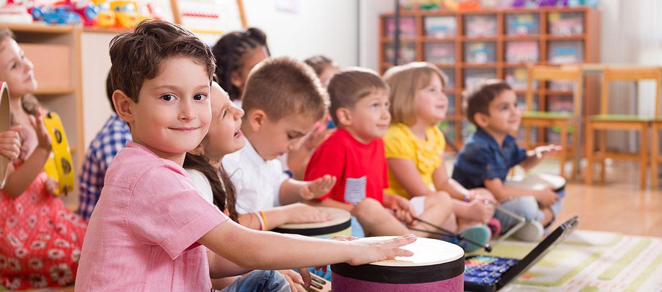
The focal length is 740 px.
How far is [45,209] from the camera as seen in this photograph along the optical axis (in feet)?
8.07

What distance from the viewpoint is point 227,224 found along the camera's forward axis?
122 cm

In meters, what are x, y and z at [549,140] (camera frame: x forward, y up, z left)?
(6.73, 0.05, -1.97)

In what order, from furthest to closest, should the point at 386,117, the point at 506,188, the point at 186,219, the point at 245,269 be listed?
the point at 506,188 > the point at 386,117 > the point at 245,269 > the point at 186,219

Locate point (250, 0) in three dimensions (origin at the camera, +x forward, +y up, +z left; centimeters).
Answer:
(561, 110, 61)

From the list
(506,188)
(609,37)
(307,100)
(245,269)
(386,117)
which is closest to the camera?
(245,269)

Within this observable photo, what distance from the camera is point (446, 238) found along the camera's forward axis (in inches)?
101

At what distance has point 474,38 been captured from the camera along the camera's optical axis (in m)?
6.89

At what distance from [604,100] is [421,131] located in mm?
2942

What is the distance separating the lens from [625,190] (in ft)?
15.2

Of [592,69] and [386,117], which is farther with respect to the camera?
[592,69]

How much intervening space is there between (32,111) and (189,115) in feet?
5.11

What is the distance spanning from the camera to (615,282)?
2.39 m

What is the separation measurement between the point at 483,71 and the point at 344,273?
5854mm

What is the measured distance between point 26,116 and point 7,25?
2.71 feet

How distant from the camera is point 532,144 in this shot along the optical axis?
6388 mm

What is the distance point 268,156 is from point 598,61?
5315 mm

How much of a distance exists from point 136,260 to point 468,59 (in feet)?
20.1

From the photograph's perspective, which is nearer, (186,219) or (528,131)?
(186,219)

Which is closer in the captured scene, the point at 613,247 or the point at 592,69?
the point at 613,247

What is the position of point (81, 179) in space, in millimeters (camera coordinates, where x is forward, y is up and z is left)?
(2552, -116, 853)

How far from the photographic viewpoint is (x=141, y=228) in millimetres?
1191

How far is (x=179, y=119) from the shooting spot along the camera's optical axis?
124 cm
